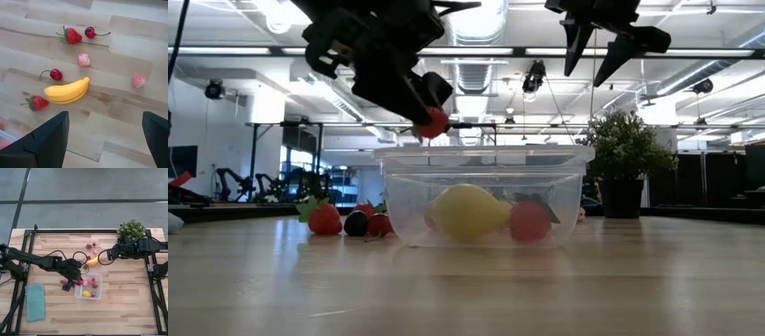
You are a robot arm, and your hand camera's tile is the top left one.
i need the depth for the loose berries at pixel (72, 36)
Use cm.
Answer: Estimated at 34.7 centimetres.
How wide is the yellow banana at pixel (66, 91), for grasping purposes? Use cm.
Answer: That'd be about 3.7 centimetres.
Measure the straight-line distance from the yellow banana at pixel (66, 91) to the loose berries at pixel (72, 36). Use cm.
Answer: It's about 11.9 centimetres.
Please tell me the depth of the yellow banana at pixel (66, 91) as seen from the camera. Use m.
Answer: Depth: 0.321 metres.
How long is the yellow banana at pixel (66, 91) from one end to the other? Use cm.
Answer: It comes to about 8.8 centimetres.
